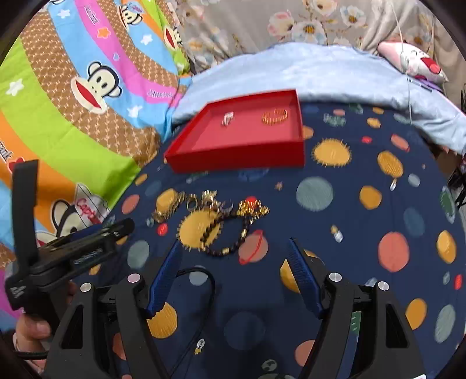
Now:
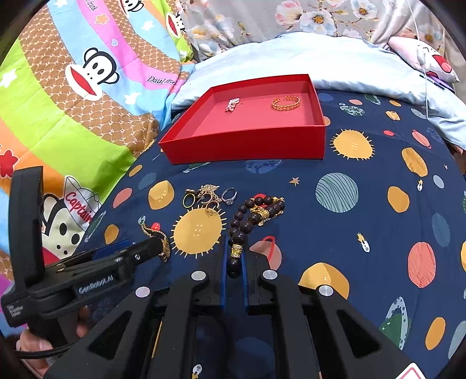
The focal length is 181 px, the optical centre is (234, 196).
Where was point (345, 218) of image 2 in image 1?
[321, 215]
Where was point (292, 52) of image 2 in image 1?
[283, 65]
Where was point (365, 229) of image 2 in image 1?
[338, 222]
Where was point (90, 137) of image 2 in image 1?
[97, 148]
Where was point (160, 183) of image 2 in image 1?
[167, 190]
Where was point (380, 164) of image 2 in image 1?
[355, 168]
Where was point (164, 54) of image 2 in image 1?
[162, 67]
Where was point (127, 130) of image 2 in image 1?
[132, 142]
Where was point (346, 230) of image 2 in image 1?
[321, 224]
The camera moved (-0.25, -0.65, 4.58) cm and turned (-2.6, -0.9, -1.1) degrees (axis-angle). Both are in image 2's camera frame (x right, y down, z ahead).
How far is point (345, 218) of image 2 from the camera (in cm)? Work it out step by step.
In image 1: (321, 215)
Lens distortion: too large to triangulate
Estimated depth: about 15.5 cm
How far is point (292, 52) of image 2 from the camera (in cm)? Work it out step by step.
In image 1: (283, 65)
Lens distortion: too large to triangulate
Estimated depth: about 54.5 cm
